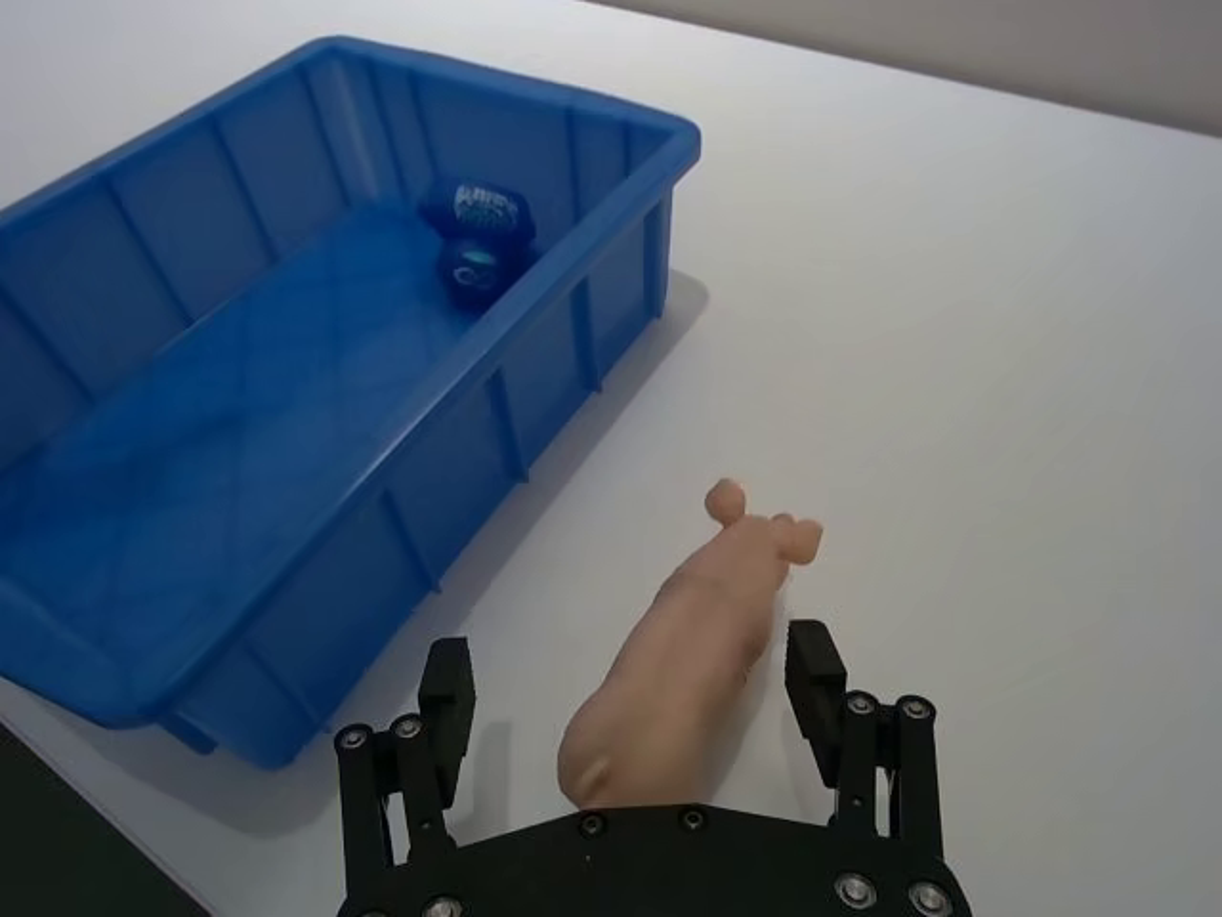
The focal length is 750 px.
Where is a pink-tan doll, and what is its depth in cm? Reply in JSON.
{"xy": [695, 608], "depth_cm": 16.9}
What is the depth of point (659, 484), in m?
0.25
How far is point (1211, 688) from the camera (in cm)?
20.2
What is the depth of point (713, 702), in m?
0.16
